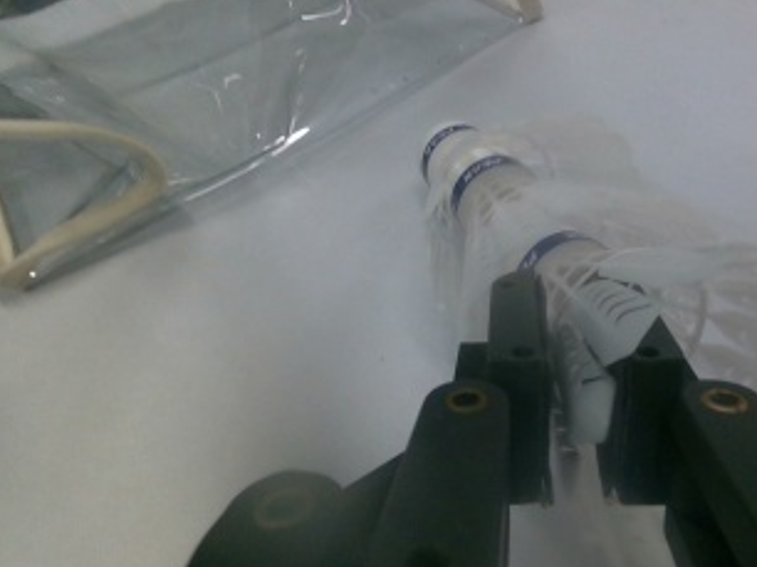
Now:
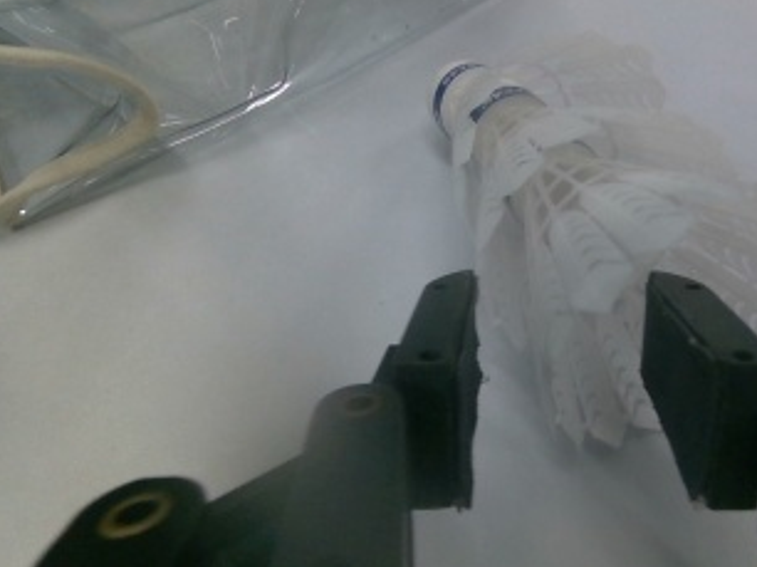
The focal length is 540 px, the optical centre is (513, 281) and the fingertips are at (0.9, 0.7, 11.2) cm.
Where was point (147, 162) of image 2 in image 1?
[155, 219]
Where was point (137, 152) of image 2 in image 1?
[146, 210]
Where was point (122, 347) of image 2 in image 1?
[126, 408]
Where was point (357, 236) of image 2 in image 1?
[356, 291]
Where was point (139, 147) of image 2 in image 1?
[148, 206]
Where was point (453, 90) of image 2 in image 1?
[440, 154]
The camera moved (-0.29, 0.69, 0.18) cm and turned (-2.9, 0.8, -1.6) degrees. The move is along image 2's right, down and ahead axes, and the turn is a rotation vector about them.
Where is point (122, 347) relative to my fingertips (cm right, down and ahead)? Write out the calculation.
In image 1: (126, 408)
Lens distortion: small
With the camera's turn undone = (126, 408) rotated by (2.9, -0.8, 1.6) degrees = (115, 370)
Shift in y = 370 - 347 = 23 px
Pixels from centre = 370 - 281 = 89 px
Depth = (focal length * move down - pixels from centre * move ahead) / shift = (540 * 0.69 - 89 * 0.18) / 23 = (372.6 - 16.02) / 23 = 356.58 / 23 = 15.5 cm
Right of the camera ~ -11.4 cm
Down from the camera ~ 1.9 cm
From the fingertips = (right, down, depth) - fingertips = (-11.4, 1.9, 15.5) - (0.9, 0.7, 11.2) = (-12.3, 1.2, 4.3) cm
If I closed now, would that point be between the fingertips? no
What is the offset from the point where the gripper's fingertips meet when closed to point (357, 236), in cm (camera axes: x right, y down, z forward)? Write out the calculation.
In image 1: (356, 291)
Lens distortion: small
With the camera's turn undone = (356, 291) rotated by (2.9, -0.8, 1.6) degrees = (348, 259)
Shift in y = 259 - 236 = 23 px
Pixels from centre = 259 - 281 = -22 px
Depth = (focal length * move down - pixels from centre * move ahead) / shift = (540 * 0.69 - (-22) * 0.18) / 23 = (372.6 - (-3.96)) / 23 = 376.56 / 23 = 16.4 cm
Right of the camera = (x - centre x) * depth / focal length = (357 - 513) * 16.4 / 540 = -4.7 cm
Down from the camera = (y - centre y) * depth / focal length = (236 - 281) * 16.4 / 540 = -1.4 cm
From the fingertips = (right, down, depth) - fingertips = (-4.7, -1.4, 16.4) - (0.9, 0.7, 11.2) = (-5.6, -2.1, 5.2) cm
If I closed now, would that point be between the fingertips? no
